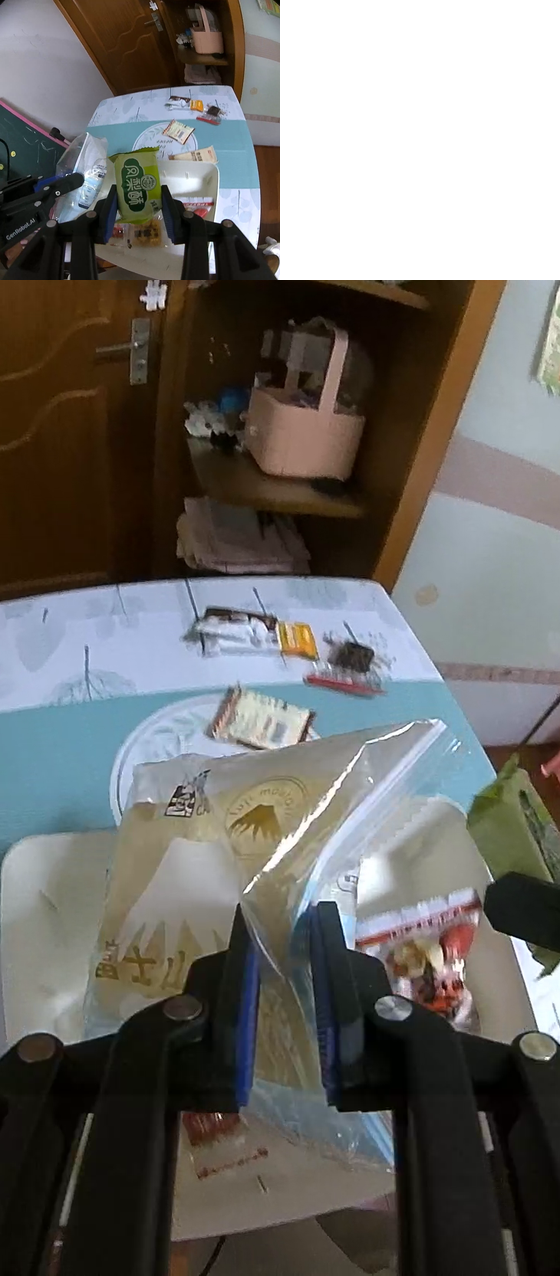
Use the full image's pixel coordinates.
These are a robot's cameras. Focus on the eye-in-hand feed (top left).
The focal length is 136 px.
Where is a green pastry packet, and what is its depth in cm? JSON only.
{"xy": [137, 178], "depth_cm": 11.2}
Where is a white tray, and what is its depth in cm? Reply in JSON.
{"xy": [209, 175], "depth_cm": 27.6}
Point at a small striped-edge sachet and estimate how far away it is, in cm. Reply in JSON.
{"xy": [179, 131], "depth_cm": 39.9}
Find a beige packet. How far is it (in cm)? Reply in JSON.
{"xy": [196, 155], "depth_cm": 33.9}
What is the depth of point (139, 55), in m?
1.086
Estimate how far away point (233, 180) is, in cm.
28.0
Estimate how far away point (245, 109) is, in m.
0.632
